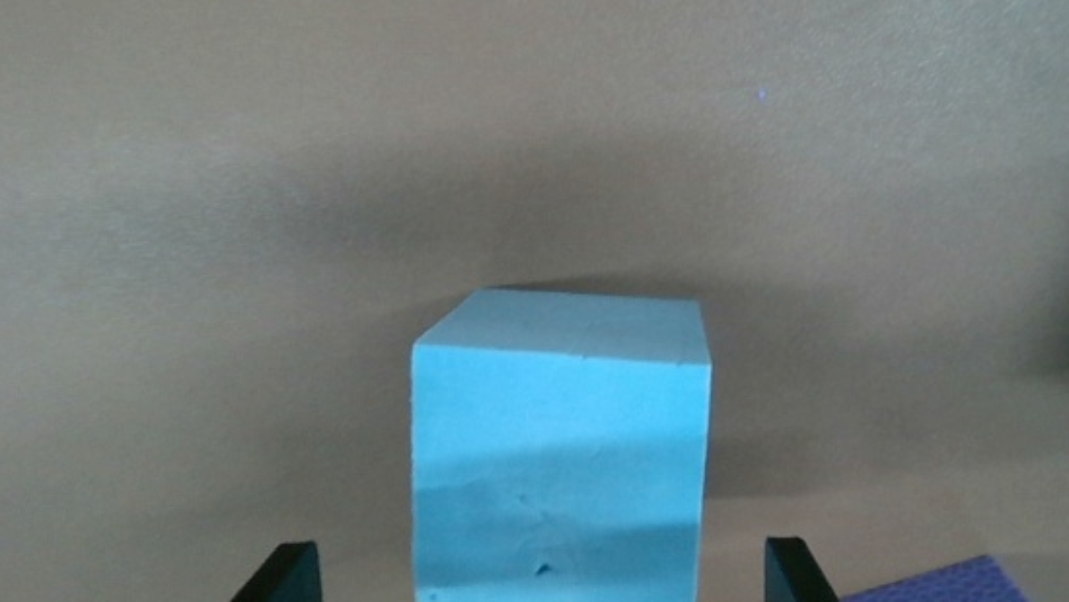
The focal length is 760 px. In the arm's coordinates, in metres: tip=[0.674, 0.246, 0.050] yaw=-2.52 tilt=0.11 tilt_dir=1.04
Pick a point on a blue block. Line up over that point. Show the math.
Blue block: pixel (561, 460)
Going straight down, the gripper lands at: (543, 552)
Error right in the image ≈ 0.006 m
Error up in the image ≈ 0.028 m
Image right, in the arm's axes = (cos(yaw), sin(yaw)) = (cos(-2.52), sin(-2.52)) = (-0.813, -0.582)
Image up, in the arm's axes = (-sin(yaw), cos(yaw)) = (0.582, -0.813)
Move = error right × image right + error up × image up = 0.006 × (-0.813, -0.582) + 0.028 × (0.582, -0.813) = (0.011, -0.026) m
Target = tip + move = (0.674, 0.246) + (0.011, -0.026) = (0.685, 0.220) m
Distance to move = √(0.011² + (-0.026)²) = 0.028 m
Lined up already (within 0.02 m)? 0.028 ≥ 0.02, so no
